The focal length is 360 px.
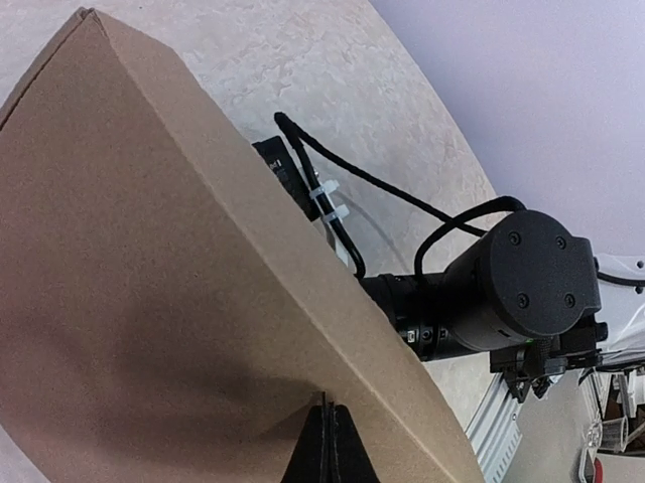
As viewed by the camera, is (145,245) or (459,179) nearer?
(145,245)

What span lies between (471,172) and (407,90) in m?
0.163

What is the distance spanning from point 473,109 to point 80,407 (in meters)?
0.672

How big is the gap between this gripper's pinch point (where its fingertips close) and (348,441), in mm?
23

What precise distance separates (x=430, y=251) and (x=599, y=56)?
0.428 meters

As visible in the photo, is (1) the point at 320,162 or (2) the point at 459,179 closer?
(1) the point at 320,162

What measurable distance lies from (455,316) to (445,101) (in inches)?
22.10

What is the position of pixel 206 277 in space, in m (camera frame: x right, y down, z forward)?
(-0.029, 0.009, 0.086)

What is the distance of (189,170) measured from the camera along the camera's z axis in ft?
0.261

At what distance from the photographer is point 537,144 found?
0.527m

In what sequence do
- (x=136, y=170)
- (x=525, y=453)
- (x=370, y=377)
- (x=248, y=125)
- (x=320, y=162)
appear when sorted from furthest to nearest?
1. (x=525, y=453)
2. (x=320, y=162)
3. (x=248, y=125)
4. (x=370, y=377)
5. (x=136, y=170)

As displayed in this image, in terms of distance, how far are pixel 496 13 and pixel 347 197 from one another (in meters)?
0.447

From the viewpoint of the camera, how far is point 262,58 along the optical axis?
0.344 metres

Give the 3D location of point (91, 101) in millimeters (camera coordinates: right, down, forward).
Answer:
(-59, -36, 72)

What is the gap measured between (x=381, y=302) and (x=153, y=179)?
0.141 metres

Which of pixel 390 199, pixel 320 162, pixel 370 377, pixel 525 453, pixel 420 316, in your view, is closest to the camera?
pixel 370 377

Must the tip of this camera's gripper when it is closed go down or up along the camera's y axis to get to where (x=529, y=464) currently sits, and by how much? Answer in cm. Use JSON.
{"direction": "down", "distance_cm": 30.2}

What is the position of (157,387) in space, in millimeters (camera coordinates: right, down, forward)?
(-49, 43, 92)

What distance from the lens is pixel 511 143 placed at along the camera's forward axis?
0.558 metres

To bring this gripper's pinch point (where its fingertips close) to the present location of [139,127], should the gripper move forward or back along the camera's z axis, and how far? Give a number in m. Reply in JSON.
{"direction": "back", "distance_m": 0.019}

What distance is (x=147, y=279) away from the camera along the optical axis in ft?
0.277

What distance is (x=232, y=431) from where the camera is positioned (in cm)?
9.7

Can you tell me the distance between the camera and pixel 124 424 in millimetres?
95

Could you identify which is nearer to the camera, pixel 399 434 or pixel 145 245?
pixel 145 245

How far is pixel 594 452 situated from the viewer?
580mm

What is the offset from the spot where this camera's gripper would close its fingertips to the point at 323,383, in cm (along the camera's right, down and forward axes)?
(-0.1, -1.1, 0.1)

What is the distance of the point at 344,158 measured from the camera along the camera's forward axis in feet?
1.203
